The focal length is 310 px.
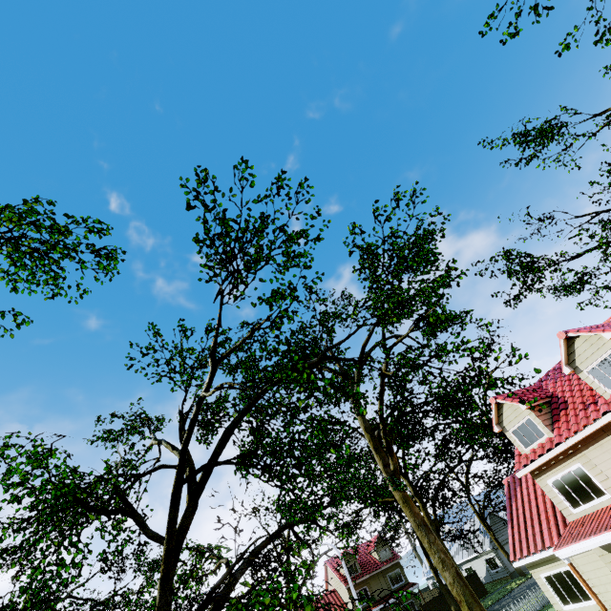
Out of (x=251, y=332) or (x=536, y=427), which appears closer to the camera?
(x=251, y=332)

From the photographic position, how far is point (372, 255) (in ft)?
58.0

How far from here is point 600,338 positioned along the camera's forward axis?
40.4 feet

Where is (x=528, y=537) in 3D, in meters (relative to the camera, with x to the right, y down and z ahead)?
(12.02, 12.48, 16.47)

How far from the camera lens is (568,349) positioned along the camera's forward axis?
13.3 metres

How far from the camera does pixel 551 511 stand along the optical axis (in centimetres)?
1566

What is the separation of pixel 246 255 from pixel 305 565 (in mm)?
5957

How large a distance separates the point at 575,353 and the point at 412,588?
38.9m

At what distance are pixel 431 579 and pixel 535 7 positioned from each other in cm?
6687

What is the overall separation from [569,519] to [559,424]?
4.15 meters

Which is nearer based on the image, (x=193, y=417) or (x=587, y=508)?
(x=193, y=417)

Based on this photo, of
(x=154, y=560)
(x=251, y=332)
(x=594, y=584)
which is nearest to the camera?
(x=251, y=332)

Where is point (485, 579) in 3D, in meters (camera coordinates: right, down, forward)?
(23.32, 35.57, 39.59)

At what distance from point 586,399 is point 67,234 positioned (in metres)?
23.9

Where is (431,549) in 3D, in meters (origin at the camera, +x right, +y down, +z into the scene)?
(7.63, 14.83, 18.58)

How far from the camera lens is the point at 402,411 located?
27.0 meters

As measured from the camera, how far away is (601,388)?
12.4 meters

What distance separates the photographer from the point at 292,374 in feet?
20.3

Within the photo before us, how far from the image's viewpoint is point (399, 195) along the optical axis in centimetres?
1848

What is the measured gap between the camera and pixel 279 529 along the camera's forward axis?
8477mm

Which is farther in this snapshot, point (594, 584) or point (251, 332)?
point (594, 584)

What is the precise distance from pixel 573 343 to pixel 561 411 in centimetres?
360

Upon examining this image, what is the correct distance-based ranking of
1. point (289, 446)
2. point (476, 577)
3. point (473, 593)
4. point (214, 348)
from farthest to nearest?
point (476, 577) > point (473, 593) > point (289, 446) > point (214, 348)
